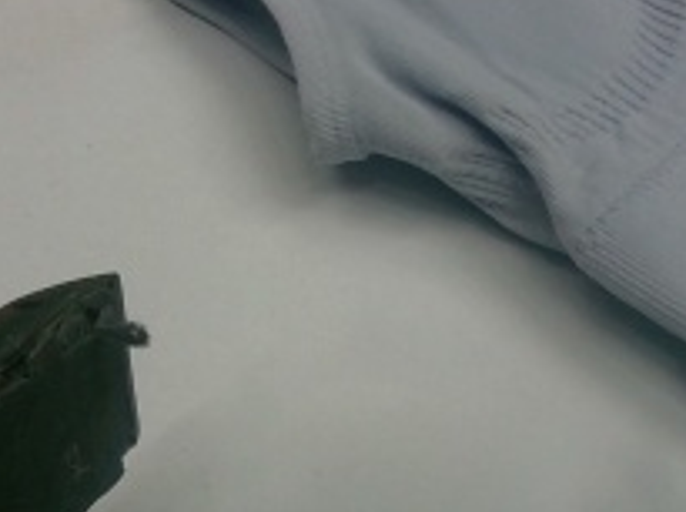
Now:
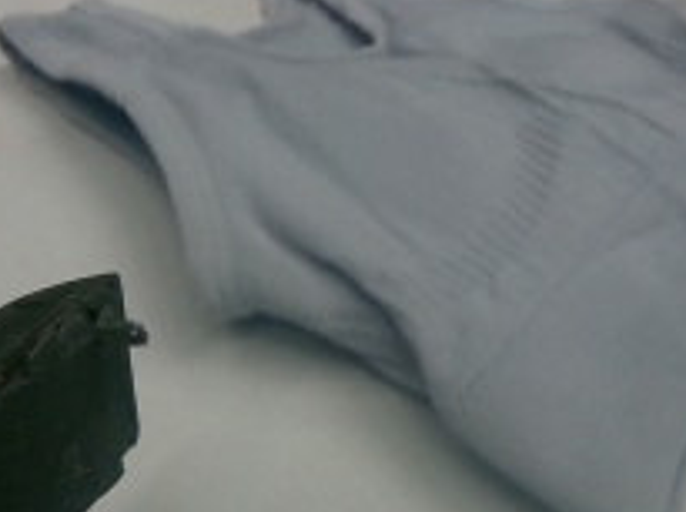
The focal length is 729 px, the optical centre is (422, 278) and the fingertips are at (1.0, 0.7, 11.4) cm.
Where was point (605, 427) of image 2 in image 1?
out of view
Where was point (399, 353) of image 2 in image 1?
[520, 193]
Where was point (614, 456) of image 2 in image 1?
out of view
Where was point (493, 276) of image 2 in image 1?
[619, 122]
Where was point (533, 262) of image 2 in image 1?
[662, 113]
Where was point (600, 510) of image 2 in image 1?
out of view
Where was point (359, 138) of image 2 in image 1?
out of view
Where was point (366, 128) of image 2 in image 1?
out of view
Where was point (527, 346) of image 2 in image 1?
[658, 188]
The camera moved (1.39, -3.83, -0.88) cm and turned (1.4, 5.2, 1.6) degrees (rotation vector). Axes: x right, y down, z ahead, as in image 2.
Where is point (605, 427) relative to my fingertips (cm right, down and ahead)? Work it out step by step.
In image 1: out of view, so can't triangulate
Depth by eye ≈ 19.2 cm
Right of the camera = (x - centre x) * depth / focal length = (605 - 422) * 19.2 / 729 = 4.8 cm
Down from the camera = (y - centre y) * depth / focal length = (427 - 278) * 19.2 / 729 = 3.9 cm
From the fingertips = (right, down, depth) - fingertips = (4.8, 3.9, 19.2) - (1.0, 0.7, 11.4) = (3.8, 3.2, 7.8) cm
Between the fingers? no
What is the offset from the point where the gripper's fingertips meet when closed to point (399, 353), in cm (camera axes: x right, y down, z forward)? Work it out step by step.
In image 1: (520, 193)
Lens distortion: small
With the camera's turn undone = (520, 193) rotated by (-1.4, -5.2, -1.6) degrees = (451, 210)
Parallax in y = 210 - 353 = -143 px
Pixels from centre = 210 - 278 = -68 px
Depth = (focal length * move down - pixels from centre * move ahead) / parallax = (729 * (-3.83) - (-68) * (-0.88)) / (-143) = (-2792.07 - 59.84) / (-143) = -2851.91 / (-143) = 19.9 cm
Right of the camera = (x - centre x) * depth / focal length = (399 - 422) * 19.9 / 729 = -0.6 cm
Down from the camera = (y - centre y) * depth / focal length = (353 - 278) * 19.9 / 729 = 2.0 cm
From the fingertips = (right, down, depth) - fingertips = (-0.6, 2.0, 19.9) - (1.0, 0.7, 11.4) = (-1.6, 1.3, 8.5) cm
Between the fingers? no
